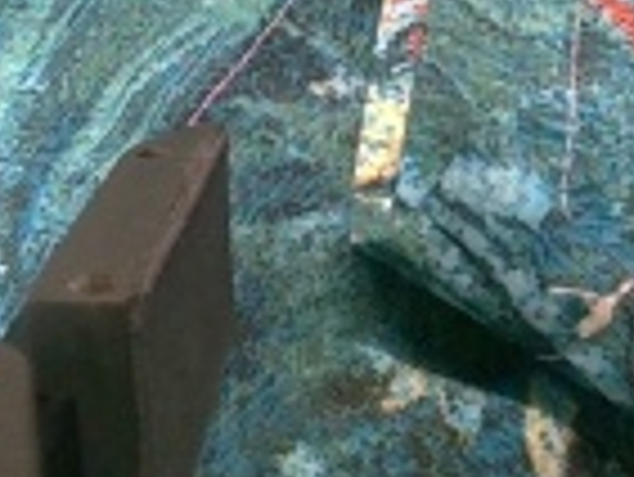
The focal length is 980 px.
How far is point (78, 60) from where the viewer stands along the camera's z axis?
13.1 cm

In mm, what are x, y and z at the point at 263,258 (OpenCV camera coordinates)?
(-6, 2, 108)

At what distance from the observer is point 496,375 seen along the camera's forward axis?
0.323 ft

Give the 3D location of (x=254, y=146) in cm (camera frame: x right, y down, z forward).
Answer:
(-0.7, -1.1, 11.9)

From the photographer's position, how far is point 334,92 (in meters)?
0.12

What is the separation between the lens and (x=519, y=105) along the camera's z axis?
0.11m

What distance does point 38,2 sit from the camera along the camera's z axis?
13.9 centimetres

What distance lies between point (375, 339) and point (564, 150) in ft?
0.10

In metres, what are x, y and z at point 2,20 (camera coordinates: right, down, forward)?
(-0.044, -0.031, 0.137)

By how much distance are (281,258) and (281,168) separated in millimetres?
13

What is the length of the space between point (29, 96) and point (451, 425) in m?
0.07

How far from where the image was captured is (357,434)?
98mm

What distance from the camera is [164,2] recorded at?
0.449ft

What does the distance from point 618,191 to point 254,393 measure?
43 mm

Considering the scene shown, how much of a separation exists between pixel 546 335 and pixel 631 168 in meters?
0.02

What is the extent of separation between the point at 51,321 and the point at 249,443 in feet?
0.11

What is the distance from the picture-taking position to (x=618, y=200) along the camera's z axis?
0.10 m

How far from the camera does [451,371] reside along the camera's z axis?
9.9 centimetres
